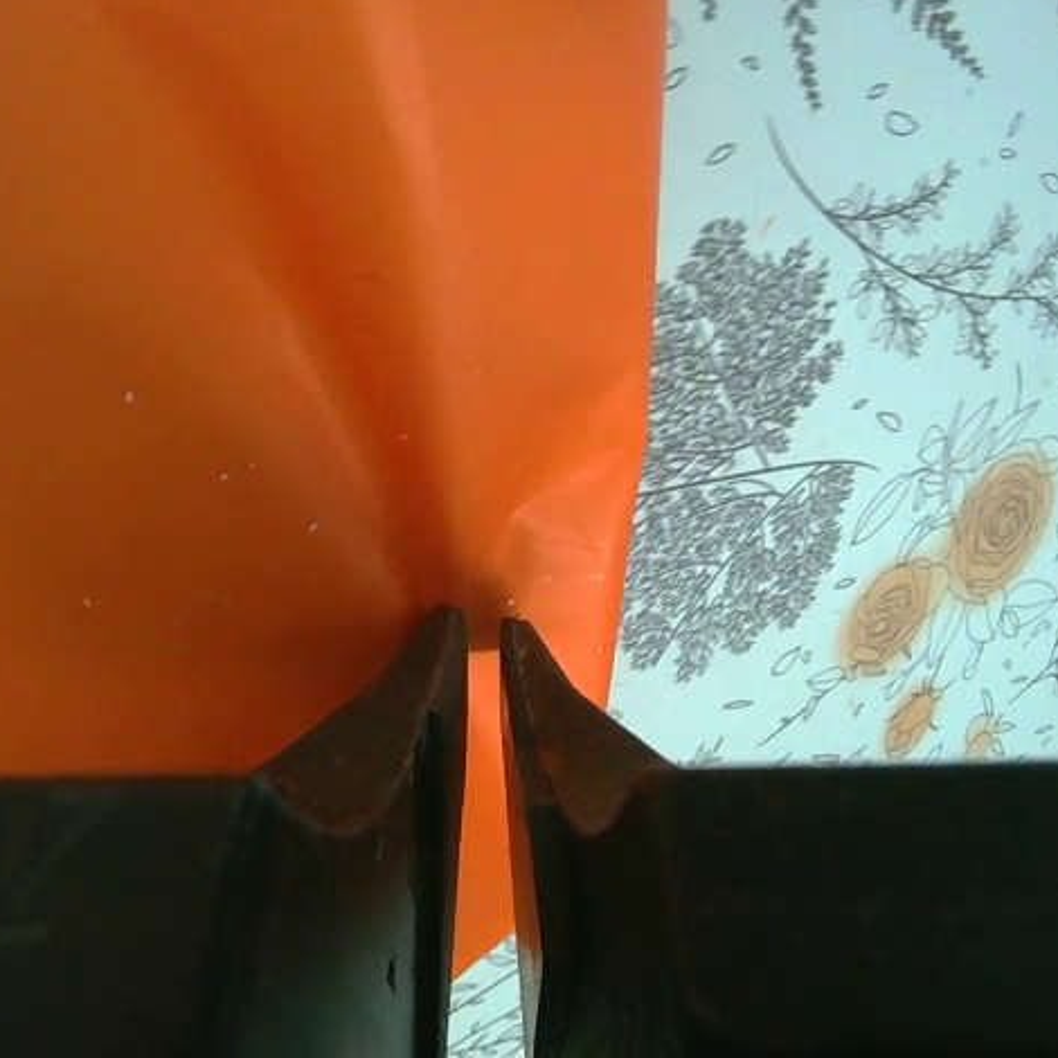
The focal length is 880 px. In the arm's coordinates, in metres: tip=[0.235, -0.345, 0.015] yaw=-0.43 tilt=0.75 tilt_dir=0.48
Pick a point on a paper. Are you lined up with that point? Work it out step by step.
Paper: pixel (165, 316)
Going straight down, the gripper lands at: (478, 630)
Gap right in the image ≈ -0.046 m
Gap up in the image ≈ 0.054 m
Image right, in the arm's axes = (cos(yaw), sin(yaw)) = (cos(-0.43), sin(-0.43)) = (0.909, -0.417)
Image up, in the arm's axes = (-sin(yaw), cos(yaw)) = (0.417, 0.909)
Move = gap right · image right + gap up · image up = -0.046 · (0.909, -0.417) + 0.054 · (0.417, 0.909) = (-0.019, 0.068) m
New position = tip + move = (0.235, -0.345) + (-0.019, 0.068) = (0.216, -0.277) m
Distance to move = √((-0.019)² + 0.068²) = 0.071 m
Lined up (within 0.02 m)? 0.071 ≥ 0.02, so no
